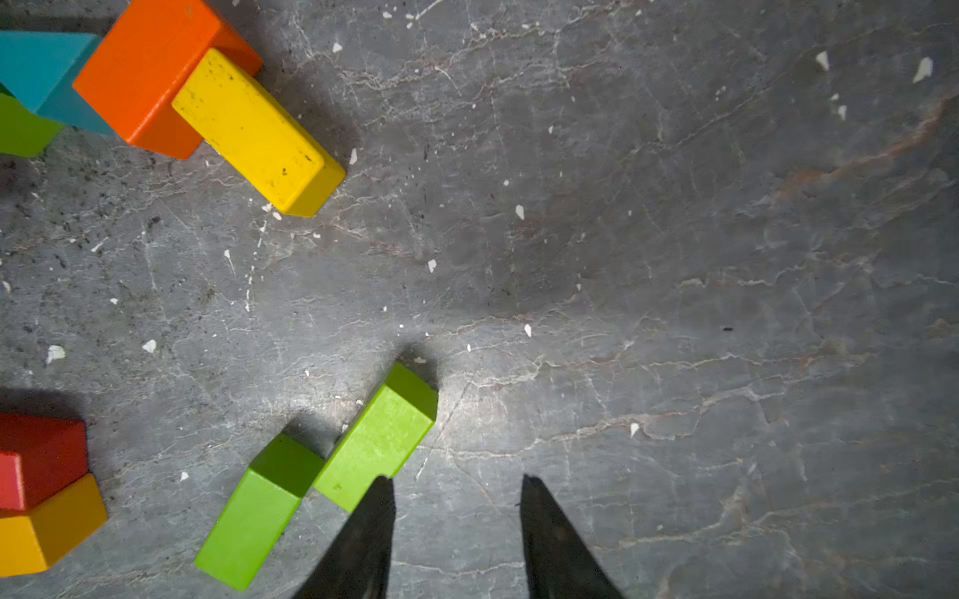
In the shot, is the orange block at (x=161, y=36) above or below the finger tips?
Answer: In the shot, the orange block at (x=161, y=36) is above the finger tips.
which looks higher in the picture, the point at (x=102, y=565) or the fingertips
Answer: The fingertips are higher in the picture.
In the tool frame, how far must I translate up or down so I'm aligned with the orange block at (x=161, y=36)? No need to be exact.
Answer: In the gripper's frame, the vertical correction needed to align with the orange block at (x=161, y=36) is 115 mm up.
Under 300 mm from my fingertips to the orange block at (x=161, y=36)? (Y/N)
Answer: Y.
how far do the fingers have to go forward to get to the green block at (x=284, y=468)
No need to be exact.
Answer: The remaining forward travel before the fingers are even with the green block at (x=284, y=468) is 51 mm.
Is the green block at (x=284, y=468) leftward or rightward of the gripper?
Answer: The green block at (x=284, y=468) lies to the gripper's left.
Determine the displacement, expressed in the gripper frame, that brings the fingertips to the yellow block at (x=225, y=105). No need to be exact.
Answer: Reaching the yellow block at (x=225, y=105) means the fingers travel 96 mm left, 93 mm up and 88 mm forward.
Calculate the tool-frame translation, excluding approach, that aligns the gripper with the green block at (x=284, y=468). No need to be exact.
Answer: To center the green block at (x=284, y=468) on the tool axis, the gripper moves 90 mm left and 56 mm down.
